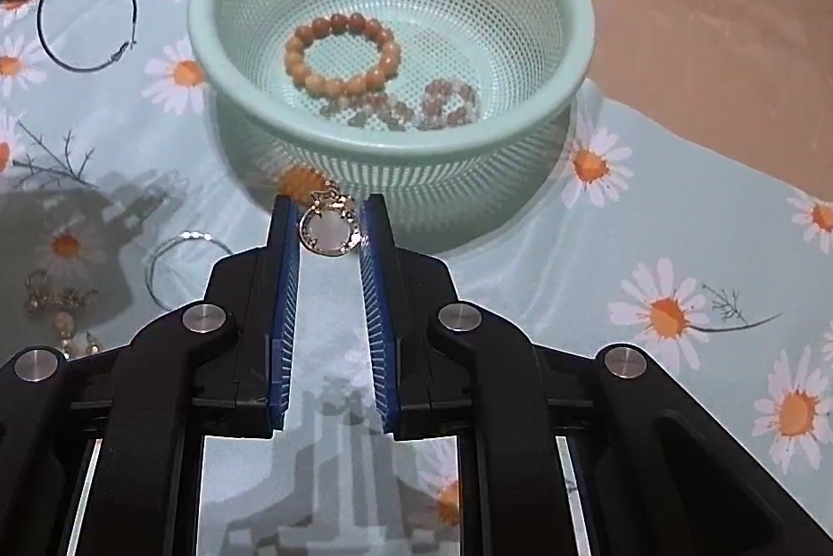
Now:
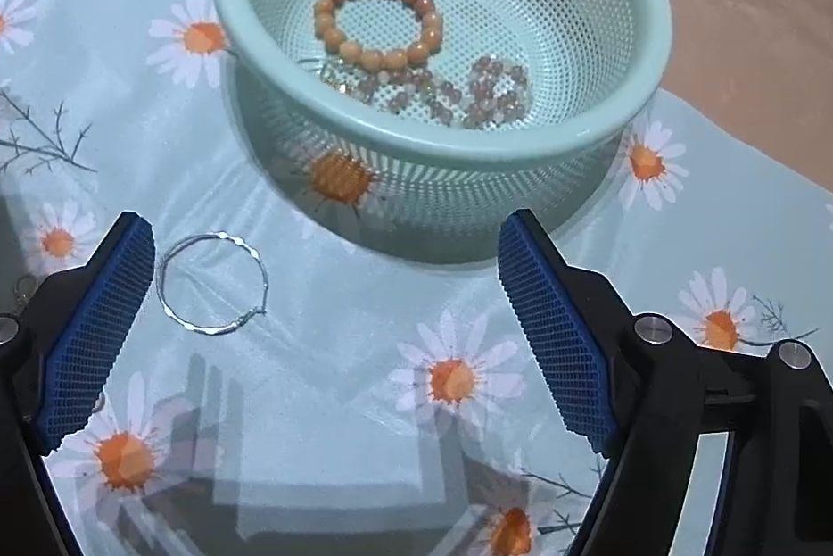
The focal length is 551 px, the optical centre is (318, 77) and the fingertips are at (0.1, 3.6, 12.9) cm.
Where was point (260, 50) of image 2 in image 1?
[232, 81]
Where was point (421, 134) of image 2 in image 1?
[362, 137]
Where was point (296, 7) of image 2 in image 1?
[270, 45]
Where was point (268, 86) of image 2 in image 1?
[240, 111]
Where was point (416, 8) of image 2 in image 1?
[377, 40]
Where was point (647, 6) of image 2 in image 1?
[572, 18]
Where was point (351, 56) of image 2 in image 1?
[316, 86]
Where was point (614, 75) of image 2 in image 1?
[542, 81]
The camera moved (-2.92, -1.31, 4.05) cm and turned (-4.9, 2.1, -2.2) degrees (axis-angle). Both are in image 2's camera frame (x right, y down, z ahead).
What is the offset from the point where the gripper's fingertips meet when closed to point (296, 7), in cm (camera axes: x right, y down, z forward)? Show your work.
Match in image 1: (270, 45)
Lens distortion: small
Corrected for the turn = (270, 45) rotated by (4.9, -2.1, 2.2) degrees = (251, -5)
Disparity in x = 251 - 296 = -45 px
Pixels from centre = 251 - 318 = -67 px
Depth = (focal length * move right - pixels from centre * move ahead) / disparity = (551 * (-2.92) - (-67) * 4.05) / (-45) = (-1608.92 - (-271.35)) / (-45) = -1337.57 / (-45) = 29.7 cm
Right of the camera = (x - centre x) * depth / focal length = (296 - 318) * 29.7 / 551 = -1.2 cm
Down from the camera = (y - centre y) * depth / focal length = (7 - 77) * 29.7 / 551 = -3.8 cm
From the fingertips = (right, down, depth) - fingertips = (-1.2, -3.8, 29.7) - (0.1, 3.6, 12.9) = (-1.3, -7.4, 16.8) cm
Between the fingers? no
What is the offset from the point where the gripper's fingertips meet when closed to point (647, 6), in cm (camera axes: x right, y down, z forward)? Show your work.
Match in image 1: (572, 18)
Lens distortion: too large to triangulate
Estimated depth ~ 21.4 cm
Right of the camera ~ 14.8 cm
Down from the camera ~ -3.2 cm
From the fingertips = (right, down, depth) - fingertips = (14.8, -3.2, 21.4) - (0.1, 3.6, 12.9) = (14.7, -6.8, 8.5) cm
Between the fingers? no
